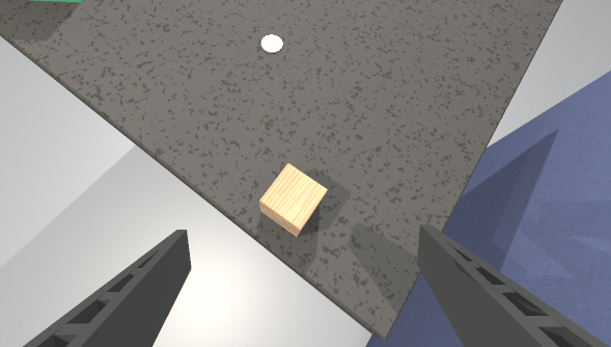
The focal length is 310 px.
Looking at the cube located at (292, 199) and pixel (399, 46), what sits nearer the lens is the cube located at (292, 199).
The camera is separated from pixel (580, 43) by 163.2 centimetres.
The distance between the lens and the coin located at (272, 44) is 30.6 centimetres.
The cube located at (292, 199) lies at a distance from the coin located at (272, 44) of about 17.6 centimetres.
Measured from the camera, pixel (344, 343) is 103.9 centimetres away.
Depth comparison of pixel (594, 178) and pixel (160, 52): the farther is pixel (594, 178).
